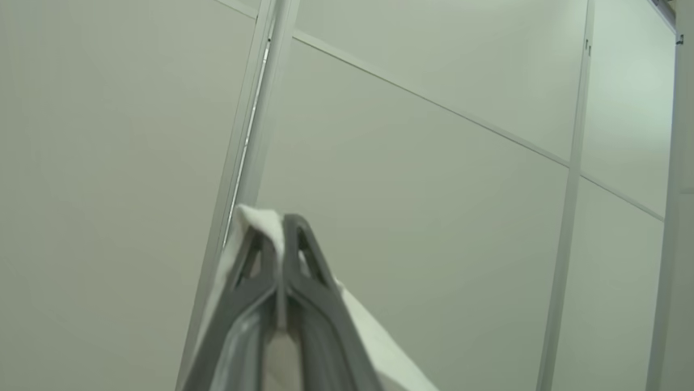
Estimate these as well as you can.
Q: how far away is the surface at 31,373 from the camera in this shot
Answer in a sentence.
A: The range from the camera to the surface at 31,373 is 478 millimeters.
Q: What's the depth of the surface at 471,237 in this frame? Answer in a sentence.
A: The depth of the surface at 471,237 is 1037 millimeters.
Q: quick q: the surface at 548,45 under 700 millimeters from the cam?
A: No
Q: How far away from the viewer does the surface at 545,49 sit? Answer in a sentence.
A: The estimated depth of the surface at 545,49 from the camera is 1225 millimeters.
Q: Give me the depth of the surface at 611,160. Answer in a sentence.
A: In camera coordinates, the surface at 611,160 has a depth of 1422 millimeters.
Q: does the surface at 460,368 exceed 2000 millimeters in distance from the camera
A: No
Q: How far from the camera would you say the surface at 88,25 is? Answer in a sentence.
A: From where the picture was taken, the surface at 88,25 is about 518 millimeters away.
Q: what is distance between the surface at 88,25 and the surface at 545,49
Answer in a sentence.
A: The surface at 545,49 lies at a distance from the surface at 88,25 of about 1185 millimeters.
